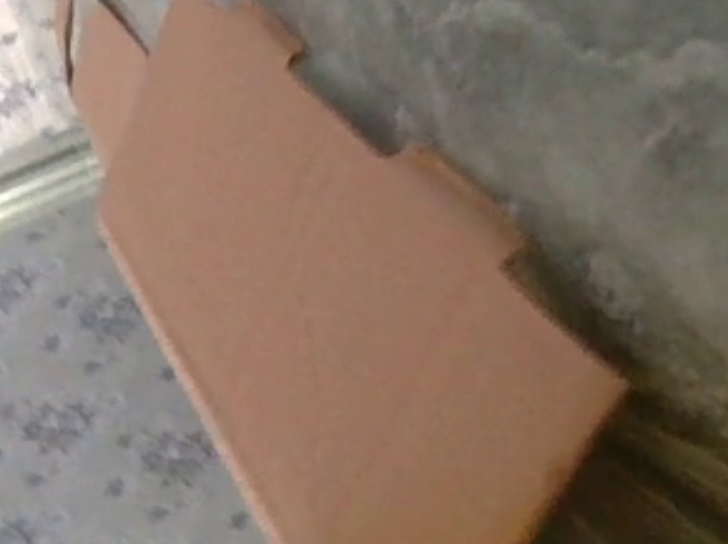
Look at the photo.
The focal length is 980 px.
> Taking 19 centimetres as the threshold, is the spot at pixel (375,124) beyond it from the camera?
no
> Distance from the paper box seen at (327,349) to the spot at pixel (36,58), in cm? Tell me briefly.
The distance is about 60.8 centimetres.
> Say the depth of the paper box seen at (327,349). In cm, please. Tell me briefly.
Close to 10.1 centimetres.
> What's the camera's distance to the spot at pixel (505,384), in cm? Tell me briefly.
About 7.9 centimetres.
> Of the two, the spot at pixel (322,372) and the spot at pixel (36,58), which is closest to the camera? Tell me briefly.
The nearer one is the spot at pixel (322,372).
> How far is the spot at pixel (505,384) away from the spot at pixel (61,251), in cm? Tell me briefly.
Looks like 69.5 centimetres.
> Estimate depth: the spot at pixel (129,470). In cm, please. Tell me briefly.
About 67.0 centimetres.
